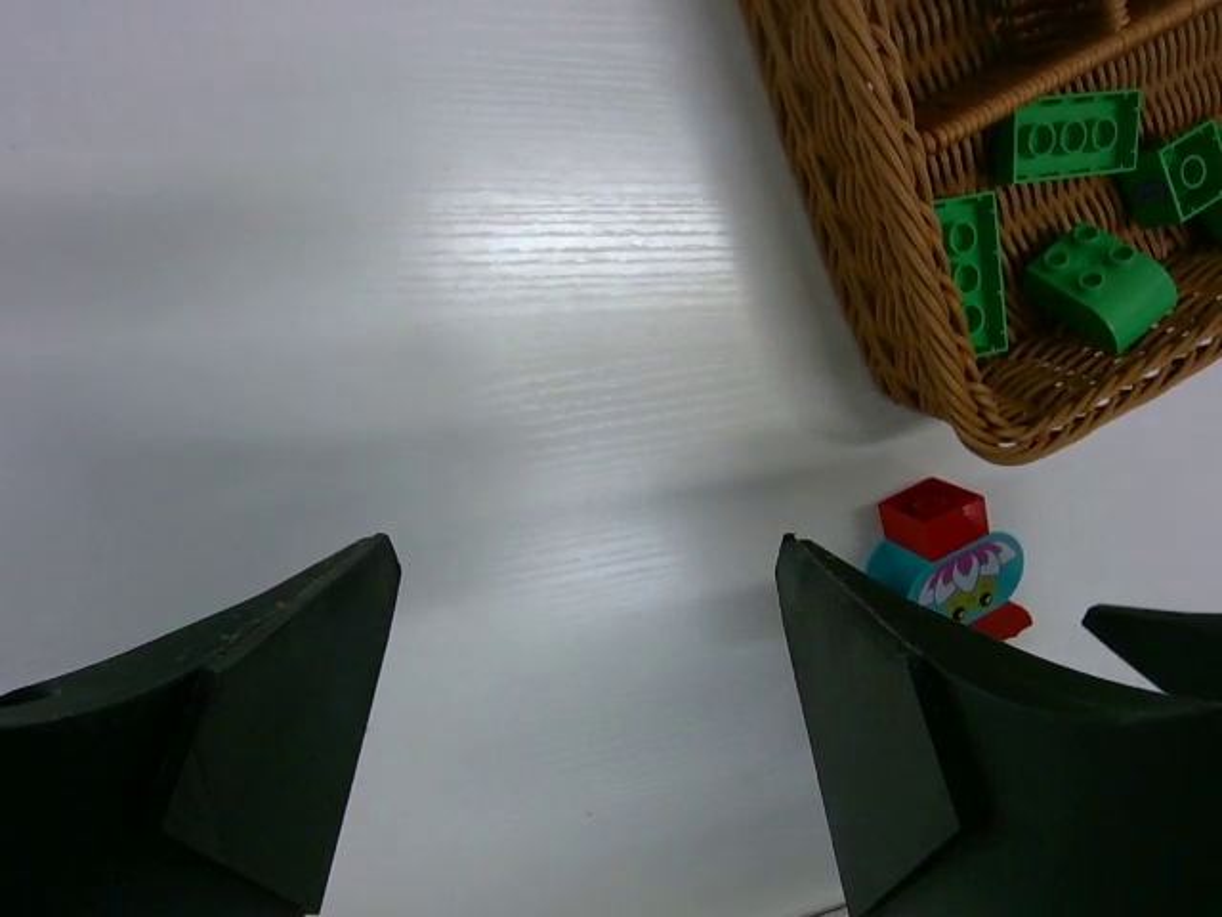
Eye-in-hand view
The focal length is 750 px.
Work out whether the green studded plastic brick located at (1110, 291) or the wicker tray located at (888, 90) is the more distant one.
The green studded plastic brick
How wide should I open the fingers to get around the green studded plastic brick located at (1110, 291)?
4.9 centimeters
